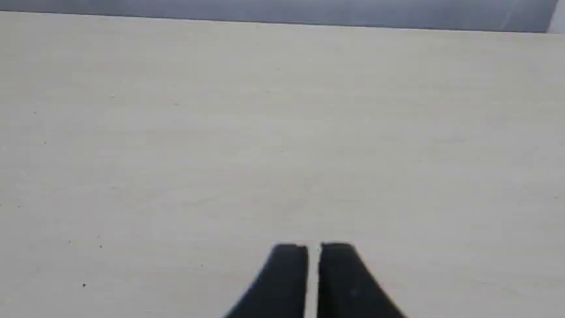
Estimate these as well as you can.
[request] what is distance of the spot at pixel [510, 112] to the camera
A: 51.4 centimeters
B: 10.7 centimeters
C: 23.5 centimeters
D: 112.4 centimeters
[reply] A
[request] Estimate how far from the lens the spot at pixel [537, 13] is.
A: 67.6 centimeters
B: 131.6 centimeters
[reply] A
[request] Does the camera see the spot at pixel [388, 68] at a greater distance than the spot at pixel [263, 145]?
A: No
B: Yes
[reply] B
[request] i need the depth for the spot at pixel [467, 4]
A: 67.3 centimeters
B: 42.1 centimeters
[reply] A
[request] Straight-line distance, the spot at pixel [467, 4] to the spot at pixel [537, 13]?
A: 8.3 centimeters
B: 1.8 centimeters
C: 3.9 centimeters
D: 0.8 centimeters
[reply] A
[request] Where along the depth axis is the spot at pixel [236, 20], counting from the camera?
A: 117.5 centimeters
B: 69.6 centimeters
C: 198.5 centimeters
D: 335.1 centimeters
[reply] B
